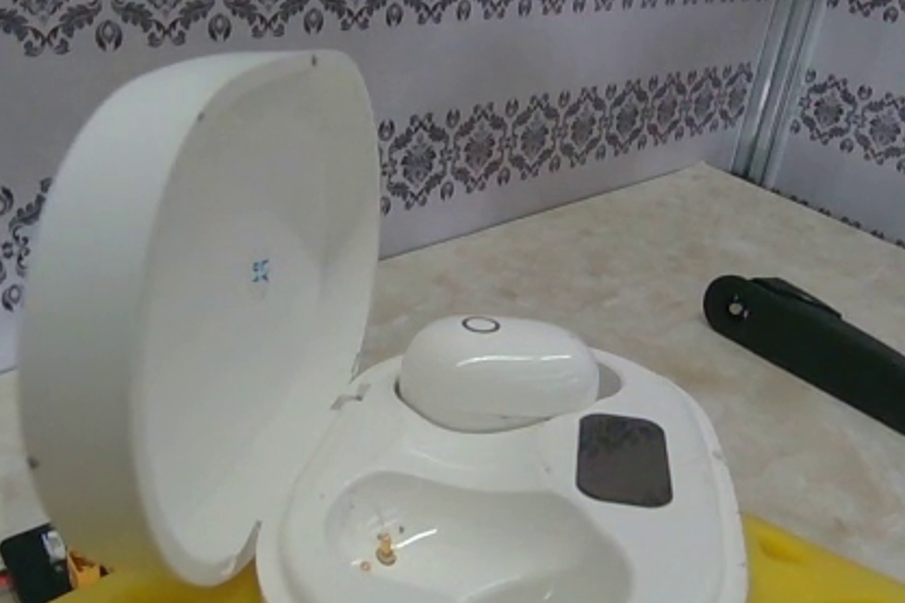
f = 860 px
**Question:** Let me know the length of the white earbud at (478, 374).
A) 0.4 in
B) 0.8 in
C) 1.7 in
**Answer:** B

